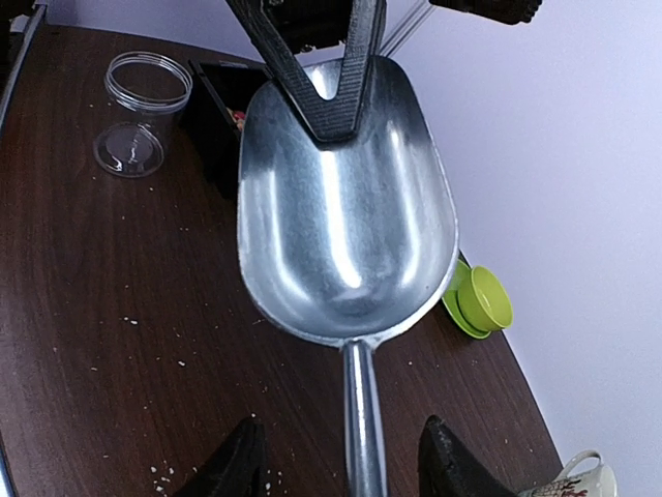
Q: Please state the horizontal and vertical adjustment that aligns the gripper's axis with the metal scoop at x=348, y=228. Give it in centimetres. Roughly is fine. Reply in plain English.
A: I'd say 0 centimetres right and 5 centimetres up.
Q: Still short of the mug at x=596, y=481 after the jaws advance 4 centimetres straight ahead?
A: yes
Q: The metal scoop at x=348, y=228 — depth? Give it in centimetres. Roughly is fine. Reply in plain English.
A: Roughly 12 centimetres from the viewpoint.
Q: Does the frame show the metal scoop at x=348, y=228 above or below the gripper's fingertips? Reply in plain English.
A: The metal scoop at x=348, y=228 appears above the gripper's fingertips in the frame.
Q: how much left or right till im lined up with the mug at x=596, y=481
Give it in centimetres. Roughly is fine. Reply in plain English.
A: Roughly 32 centimetres right.
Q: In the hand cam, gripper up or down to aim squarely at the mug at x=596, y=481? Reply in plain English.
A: The answer is down.
